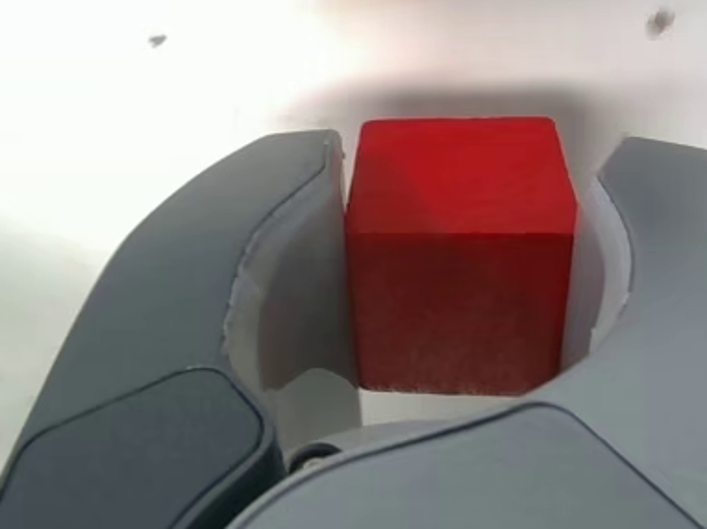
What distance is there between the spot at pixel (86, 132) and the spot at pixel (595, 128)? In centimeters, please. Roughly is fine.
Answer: ~14 centimetres
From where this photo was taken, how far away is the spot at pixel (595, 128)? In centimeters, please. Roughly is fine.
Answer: ~19 centimetres
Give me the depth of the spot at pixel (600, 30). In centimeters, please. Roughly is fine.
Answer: ~17 centimetres
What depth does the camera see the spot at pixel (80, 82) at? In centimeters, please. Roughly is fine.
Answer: ~19 centimetres
